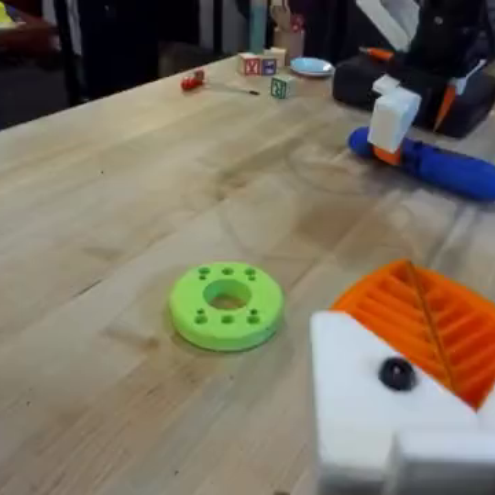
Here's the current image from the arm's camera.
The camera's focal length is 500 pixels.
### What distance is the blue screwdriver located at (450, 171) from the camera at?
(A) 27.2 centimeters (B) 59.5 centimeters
B

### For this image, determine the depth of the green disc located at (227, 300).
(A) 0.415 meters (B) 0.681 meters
A

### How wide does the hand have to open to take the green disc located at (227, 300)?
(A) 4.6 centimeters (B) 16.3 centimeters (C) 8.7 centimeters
C

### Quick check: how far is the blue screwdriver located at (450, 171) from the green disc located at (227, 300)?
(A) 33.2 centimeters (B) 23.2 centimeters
A

